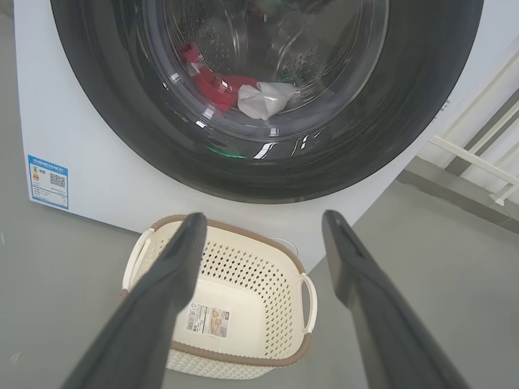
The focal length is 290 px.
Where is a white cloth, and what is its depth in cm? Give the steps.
Position in the image: (261, 100)
Opposite edges: (238, 100), (287, 101)
Size in pixels = √((287 − 238)² + (101 − 100)²) = 49 px
Actual size ≈ 8.8 cm
Depth = focal length × actual size / size in pixels = 290 × 8.8 / 49 = 52.1 cm
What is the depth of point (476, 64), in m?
0.39
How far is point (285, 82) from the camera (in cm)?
51.7
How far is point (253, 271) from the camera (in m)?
0.63
